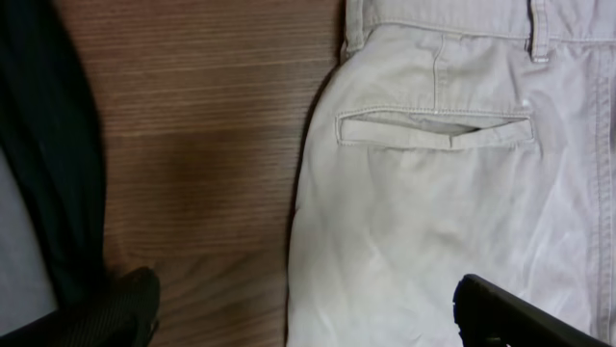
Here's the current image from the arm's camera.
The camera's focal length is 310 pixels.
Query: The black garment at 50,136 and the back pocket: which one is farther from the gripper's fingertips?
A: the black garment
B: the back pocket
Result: A: the black garment
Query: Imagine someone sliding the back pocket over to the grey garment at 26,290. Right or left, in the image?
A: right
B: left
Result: B: left
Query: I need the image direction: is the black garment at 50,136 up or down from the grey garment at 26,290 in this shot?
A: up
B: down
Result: A: up
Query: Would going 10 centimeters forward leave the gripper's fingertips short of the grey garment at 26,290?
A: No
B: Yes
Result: A: No
